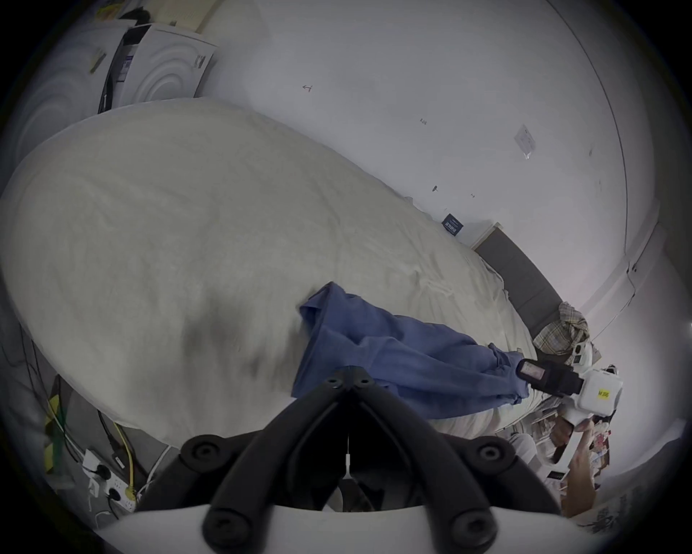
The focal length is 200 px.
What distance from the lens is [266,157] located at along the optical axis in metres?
0.400

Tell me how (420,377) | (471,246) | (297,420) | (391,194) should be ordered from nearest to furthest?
(297,420) < (420,377) < (391,194) < (471,246)

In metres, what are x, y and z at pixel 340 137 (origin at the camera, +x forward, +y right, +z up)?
(0.982, -0.035, 0.783)

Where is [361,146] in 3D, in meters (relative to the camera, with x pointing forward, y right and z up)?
(1.020, 0.086, 0.745)

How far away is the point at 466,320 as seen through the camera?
452mm

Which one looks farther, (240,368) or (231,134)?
(231,134)

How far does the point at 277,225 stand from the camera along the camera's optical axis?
10.54 inches

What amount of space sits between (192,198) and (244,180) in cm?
11.1

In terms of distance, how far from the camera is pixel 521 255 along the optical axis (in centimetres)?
99.8

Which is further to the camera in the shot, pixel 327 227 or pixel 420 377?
pixel 327 227

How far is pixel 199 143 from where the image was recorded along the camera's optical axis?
286mm

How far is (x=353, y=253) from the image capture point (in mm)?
334

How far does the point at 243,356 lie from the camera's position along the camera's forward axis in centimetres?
14.2

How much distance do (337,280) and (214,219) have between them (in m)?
0.174

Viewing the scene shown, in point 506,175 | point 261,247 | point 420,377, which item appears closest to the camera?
point 420,377

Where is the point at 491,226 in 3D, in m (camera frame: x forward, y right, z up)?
(1.322, 1.139, 0.399)

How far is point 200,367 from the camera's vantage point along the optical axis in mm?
116

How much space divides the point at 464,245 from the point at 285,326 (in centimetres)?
148.3

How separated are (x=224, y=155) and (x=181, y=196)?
180mm

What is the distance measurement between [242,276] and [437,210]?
140.6cm

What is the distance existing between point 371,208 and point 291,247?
35.3 cm

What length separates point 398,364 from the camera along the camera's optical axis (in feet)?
0.567

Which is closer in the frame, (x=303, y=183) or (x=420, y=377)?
(x=420, y=377)
